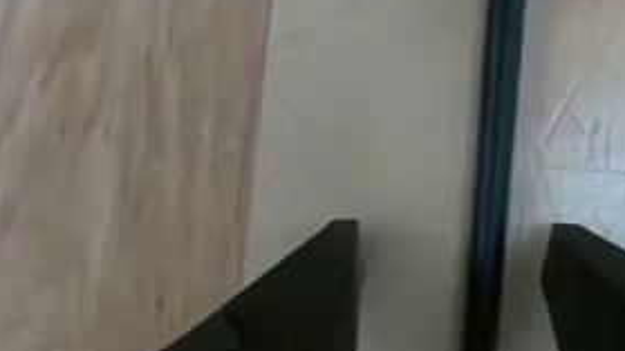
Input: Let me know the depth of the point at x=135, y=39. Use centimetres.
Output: Maybe 11.8 centimetres.
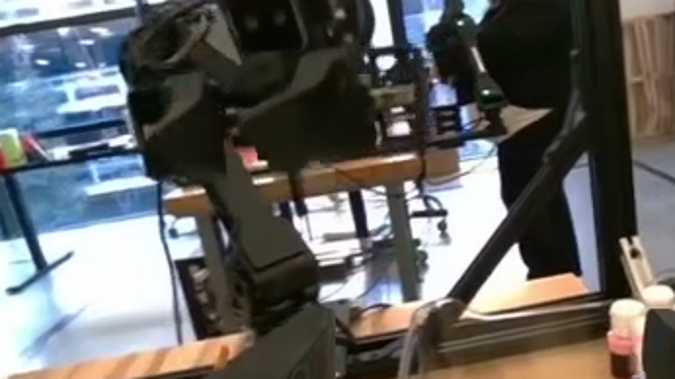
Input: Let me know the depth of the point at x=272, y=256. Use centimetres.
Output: Maybe 62.9 centimetres.
